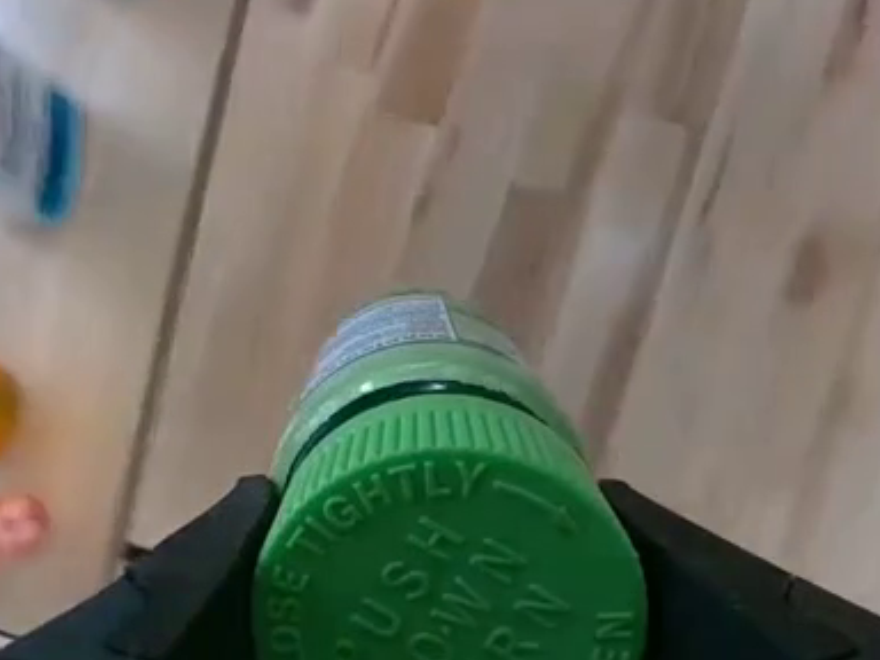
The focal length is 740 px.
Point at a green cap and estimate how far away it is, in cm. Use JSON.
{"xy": [448, 599], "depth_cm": 8.0}
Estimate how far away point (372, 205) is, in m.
0.41
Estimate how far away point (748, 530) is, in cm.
35.7
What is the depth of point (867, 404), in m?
0.35
